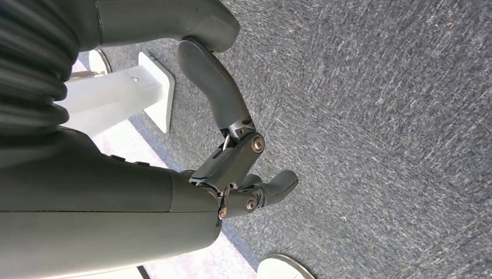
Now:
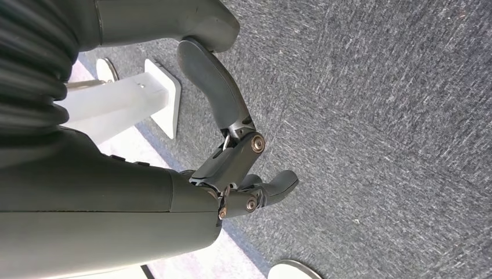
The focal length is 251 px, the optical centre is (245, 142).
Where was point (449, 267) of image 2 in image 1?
[429, 263]
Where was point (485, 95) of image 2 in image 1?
[468, 100]
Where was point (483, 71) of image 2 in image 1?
[466, 78]
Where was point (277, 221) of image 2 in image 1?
[267, 217]
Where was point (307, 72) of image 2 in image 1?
[299, 71]
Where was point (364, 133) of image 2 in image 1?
[353, 134]
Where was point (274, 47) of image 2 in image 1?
[268, 45]
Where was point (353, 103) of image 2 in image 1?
[344, 104]
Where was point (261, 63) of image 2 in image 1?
[255, 61]
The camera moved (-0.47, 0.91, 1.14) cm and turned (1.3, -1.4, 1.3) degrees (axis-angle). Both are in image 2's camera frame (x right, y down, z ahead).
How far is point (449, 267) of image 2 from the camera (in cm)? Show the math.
In image 1: (429, 263)
Lens distortion: small
Corrected for the turn = (429, 263) rotated by (-1.3, 1.4, -1.3) degrees = (444, 268)
Shift in x = 444 - 449 = -5 px, too small to triangulate
Depth by eye ≈ 63.4 cm
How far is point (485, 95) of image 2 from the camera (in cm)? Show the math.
In image 1: (468, 100)
Lens distortion: small
Corrected for the turn = (468, 100) rotated by (-1.3, 1.4, -1.3) degrees = (477, 100)
Shift in x = 477 - 485 = -8 px, too small to triangulate
Depth by eye ≈ 48.5 cm
